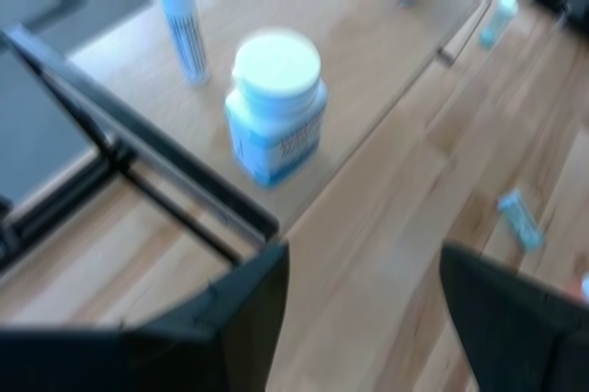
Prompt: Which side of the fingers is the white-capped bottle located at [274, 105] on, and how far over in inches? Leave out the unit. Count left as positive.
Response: 1.6

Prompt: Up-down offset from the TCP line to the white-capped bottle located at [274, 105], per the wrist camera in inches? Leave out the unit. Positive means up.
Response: 1.6

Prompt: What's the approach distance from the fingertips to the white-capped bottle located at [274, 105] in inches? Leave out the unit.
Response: 2.8

